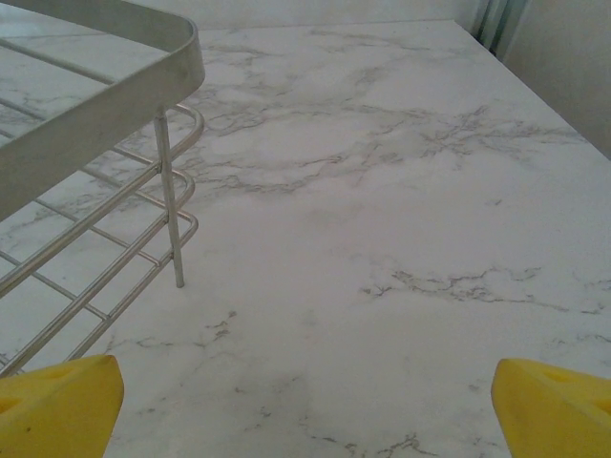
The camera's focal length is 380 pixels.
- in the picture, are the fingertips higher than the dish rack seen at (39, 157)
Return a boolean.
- false
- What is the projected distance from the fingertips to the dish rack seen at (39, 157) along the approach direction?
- ~10 mm
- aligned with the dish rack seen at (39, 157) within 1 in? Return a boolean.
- false
